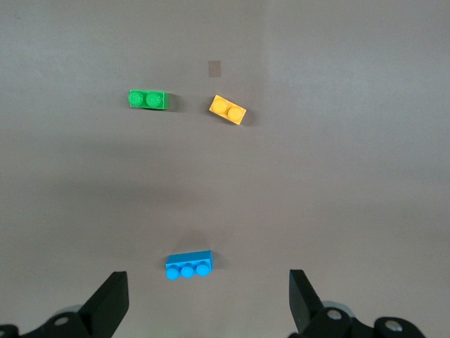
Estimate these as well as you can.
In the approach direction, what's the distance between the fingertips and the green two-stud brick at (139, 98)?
33.6 centimeters
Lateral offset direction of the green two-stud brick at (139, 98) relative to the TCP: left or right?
left
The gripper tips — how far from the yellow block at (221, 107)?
37.3 centimeters
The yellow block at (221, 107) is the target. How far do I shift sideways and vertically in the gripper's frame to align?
0.1 centimeters left, then 14.9 centimeters up
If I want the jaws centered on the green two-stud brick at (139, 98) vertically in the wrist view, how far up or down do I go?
16.4 centimeters up
